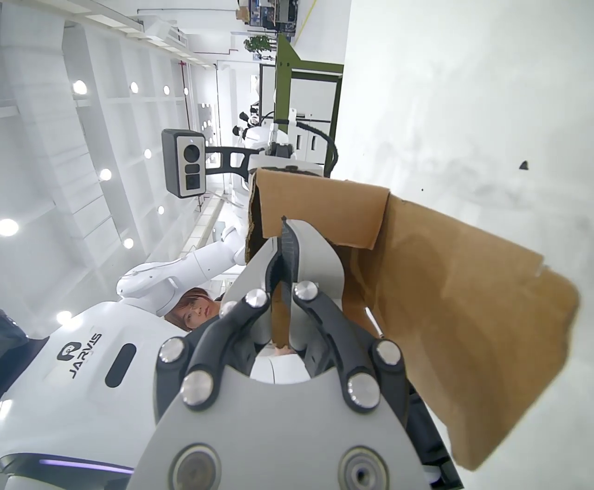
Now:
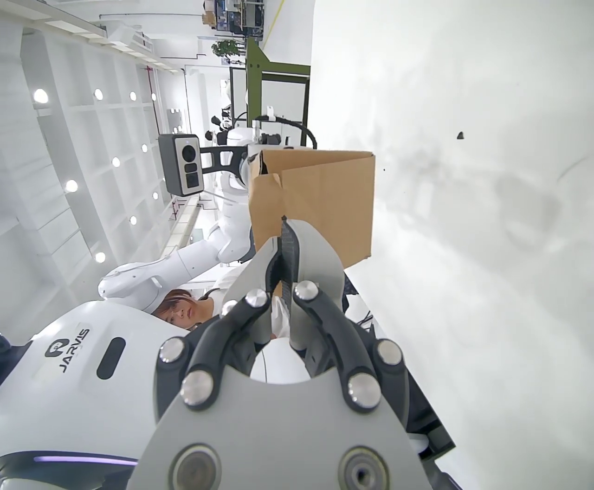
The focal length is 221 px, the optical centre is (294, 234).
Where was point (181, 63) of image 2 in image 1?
[213, 58]
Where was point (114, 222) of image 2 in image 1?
[143, 210]
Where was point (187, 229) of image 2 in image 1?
[211, 222]
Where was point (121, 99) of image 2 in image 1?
[155, 93]
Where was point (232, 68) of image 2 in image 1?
[262, 65]
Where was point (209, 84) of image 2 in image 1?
[239, 80]
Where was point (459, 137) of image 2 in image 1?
[523, 167]
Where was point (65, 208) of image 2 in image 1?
[98, 195]
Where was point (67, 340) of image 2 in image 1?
[80, 344]
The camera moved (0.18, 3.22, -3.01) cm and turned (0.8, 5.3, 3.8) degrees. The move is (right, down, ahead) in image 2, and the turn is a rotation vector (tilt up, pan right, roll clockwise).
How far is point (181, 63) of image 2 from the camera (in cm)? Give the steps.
Match in image 1: (213, 58)
Lens distortion: too large to triangulate
Estimated depth ~ 487.6 cm
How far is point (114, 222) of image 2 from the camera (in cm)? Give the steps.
Match in image 1: (143, 210)
Lens distortion: too large to triangulate
Estimated depth ~ 435.3 cm
